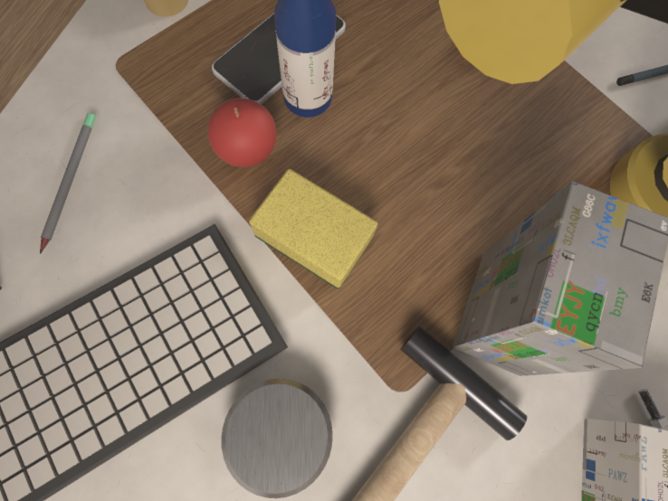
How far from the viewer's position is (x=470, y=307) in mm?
406

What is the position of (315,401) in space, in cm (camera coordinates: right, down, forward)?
(-1.4, 11.7, 36.4)

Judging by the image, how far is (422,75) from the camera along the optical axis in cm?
49.3

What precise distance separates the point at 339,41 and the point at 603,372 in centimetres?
41.6

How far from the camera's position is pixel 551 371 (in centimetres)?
34.4

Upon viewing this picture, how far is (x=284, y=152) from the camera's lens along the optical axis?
1.516ft

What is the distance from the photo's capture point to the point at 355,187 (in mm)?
454

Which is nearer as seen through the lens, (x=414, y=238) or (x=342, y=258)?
(x=342, y=258)

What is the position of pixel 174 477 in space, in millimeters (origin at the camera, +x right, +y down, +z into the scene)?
(-128, 182, 377)

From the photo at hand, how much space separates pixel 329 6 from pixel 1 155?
346 mm

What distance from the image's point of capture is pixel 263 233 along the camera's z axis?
0.40 m

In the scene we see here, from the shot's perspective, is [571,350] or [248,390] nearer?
[571,350]

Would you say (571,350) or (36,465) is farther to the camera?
(36,465)

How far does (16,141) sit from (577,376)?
569 mm

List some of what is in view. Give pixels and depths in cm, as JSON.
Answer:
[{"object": "sponge", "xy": [313, 228], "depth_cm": 39.8}, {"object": "hammer", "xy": [434, 420], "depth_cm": 37.1}, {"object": "box", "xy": [568, 288], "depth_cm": 26.5}, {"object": "bottle", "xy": [306, 42], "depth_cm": 37.1}]

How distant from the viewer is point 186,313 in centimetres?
39.8

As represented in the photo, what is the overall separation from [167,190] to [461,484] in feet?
1.21

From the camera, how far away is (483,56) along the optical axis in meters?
0.27
